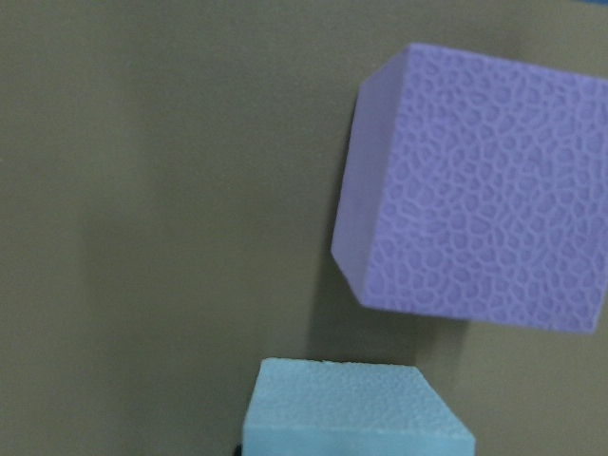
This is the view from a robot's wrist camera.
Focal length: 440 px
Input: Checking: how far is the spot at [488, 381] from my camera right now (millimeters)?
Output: It's about 179 mm away.
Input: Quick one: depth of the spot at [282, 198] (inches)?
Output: Estimated at 6.2 in.
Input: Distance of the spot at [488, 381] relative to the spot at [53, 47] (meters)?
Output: It comes to 0.203 m.
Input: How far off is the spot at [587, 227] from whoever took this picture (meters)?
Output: About 0.104 m from the camera.
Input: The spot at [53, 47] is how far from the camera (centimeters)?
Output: Approximately 14.4 cm.
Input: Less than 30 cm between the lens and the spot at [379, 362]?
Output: Yes.
